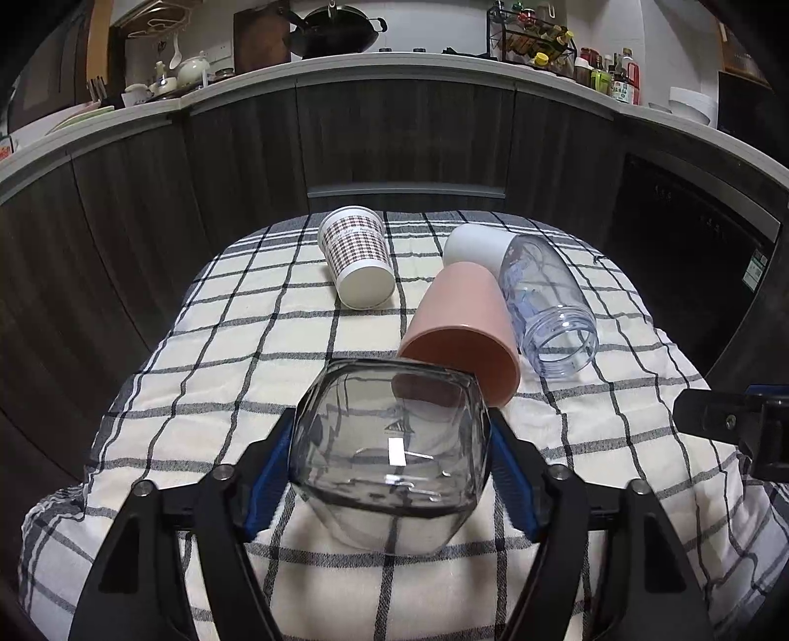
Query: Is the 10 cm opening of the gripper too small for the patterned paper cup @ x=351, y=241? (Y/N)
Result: N
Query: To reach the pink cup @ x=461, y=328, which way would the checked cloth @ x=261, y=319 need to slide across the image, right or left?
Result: right
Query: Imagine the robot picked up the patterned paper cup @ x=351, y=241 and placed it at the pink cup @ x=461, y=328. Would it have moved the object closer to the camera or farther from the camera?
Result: closer
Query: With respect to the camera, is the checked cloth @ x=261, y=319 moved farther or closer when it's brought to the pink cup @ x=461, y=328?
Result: closer
